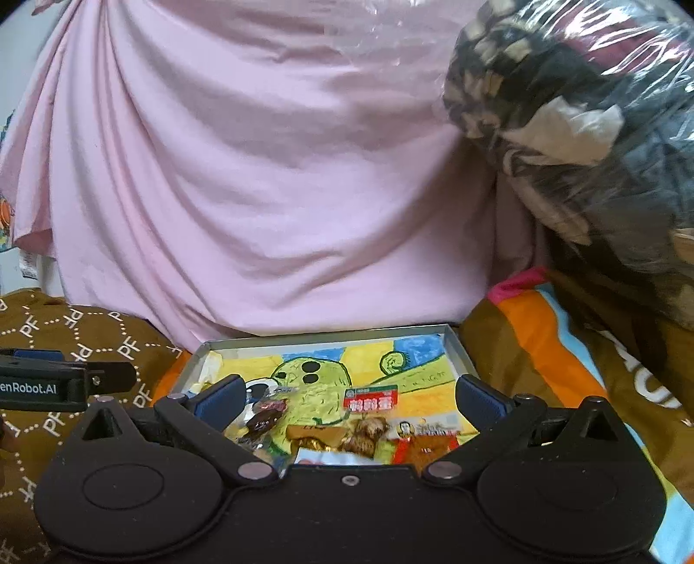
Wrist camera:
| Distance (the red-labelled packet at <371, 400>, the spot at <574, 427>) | 0.283 meters |
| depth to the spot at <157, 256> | 0.399 meters |
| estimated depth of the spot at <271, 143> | 0.343 meters |
